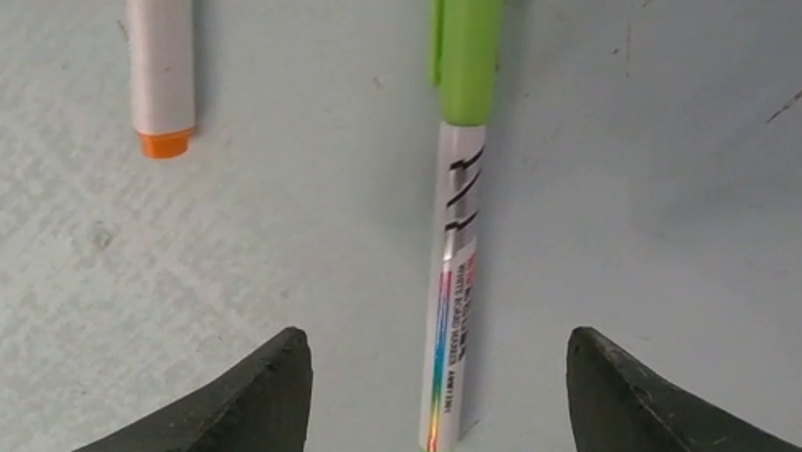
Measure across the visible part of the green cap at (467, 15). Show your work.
Physical size ≈ 1.5 cm
Opposite edges: (431, 11), (500, 19)
Apparent size = sqrt((500 - 431)^2 + (19 - 11)^2) = 69 px
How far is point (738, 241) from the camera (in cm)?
16.8
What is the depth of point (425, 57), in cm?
14.9
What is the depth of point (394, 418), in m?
0.20
